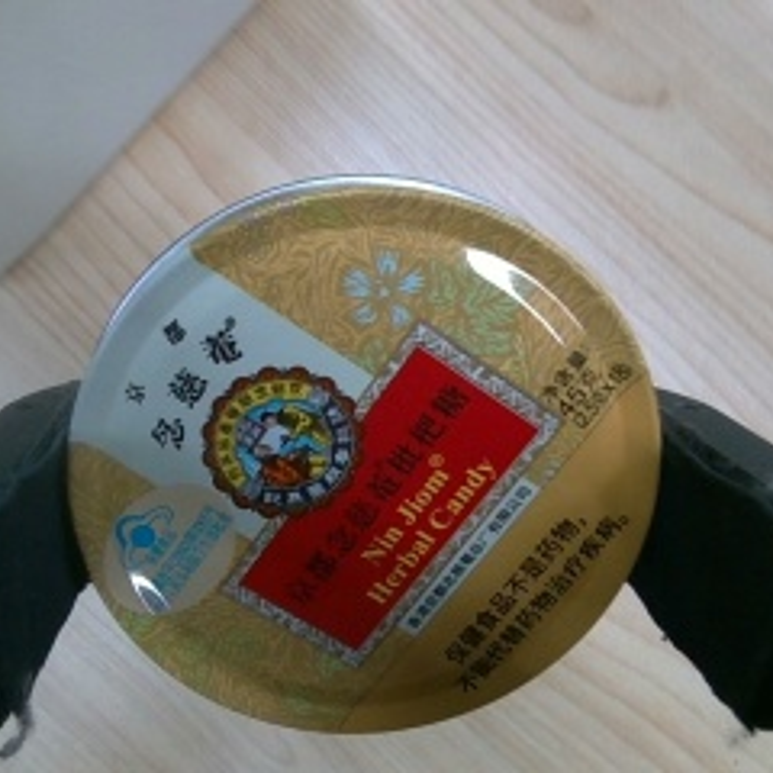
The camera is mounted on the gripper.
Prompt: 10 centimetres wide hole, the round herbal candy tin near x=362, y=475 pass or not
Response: Yes

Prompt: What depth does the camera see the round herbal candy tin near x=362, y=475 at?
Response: 7.0 centimetres

